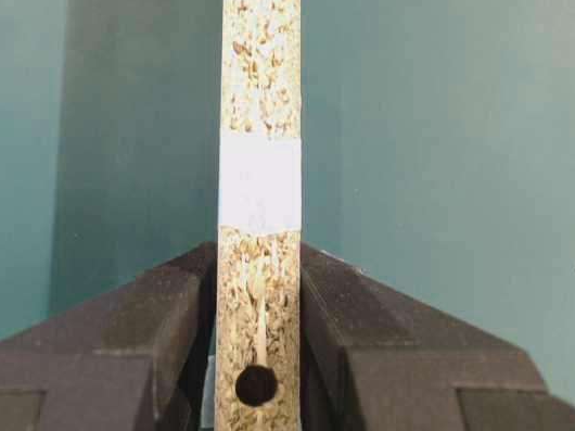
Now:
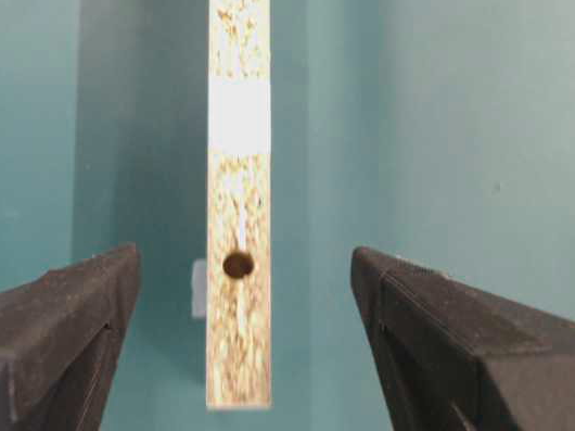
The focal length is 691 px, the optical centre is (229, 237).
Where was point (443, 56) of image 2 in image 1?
[508, 99]
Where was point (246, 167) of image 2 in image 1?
[269, 252]
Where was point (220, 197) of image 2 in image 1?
[233, 292]
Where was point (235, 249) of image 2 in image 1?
[253, 365]
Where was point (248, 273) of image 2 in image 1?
[270, 398]
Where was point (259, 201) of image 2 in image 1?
[286, 298]
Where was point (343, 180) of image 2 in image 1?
[385, 251]
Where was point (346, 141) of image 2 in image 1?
[389, 203]
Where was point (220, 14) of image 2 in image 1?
[236, 48]
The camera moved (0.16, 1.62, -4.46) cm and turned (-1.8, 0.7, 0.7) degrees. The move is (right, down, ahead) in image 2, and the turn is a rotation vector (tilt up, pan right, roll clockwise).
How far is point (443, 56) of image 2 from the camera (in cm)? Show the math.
Match in image 1: (508, 99)
Lens distortion: small
Without the rotation = (508, 99) rotated by (1.8, -0.7, -0.7) degrees = (498, 74)
Parallax in x = 498 - 443 = 55 px
Pixels from centre = 498 - 229 = 269 px
Depth = (focal length × move right - pixels from centre × move ahead) / parallax = (691 × 0.16 - 269 × (-4.46)) / 55 = (110.56 - (-1199.74)) / 55 = 1310.3 / 55 = 23.8 cm
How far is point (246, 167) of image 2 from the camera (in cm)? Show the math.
Match in image 1: (269, 252)
Lens distortion: small
Without the rotation = (269, 252) rotated by (1.8, -0.7, -0.7) degrees = (261, 230)
Parallax in y = 230 - 167 = 63 px
Pixels from centre = 230 - 237 = -7 px
Depth = (focal length × move down - pixels from centre × move ahead) / parallax = (691 × 1.62 - (-7) × (-4.46)) / 63 = (1119.42 - 31.22) / 63 = 1088.2 / 63 = 17.3 cm
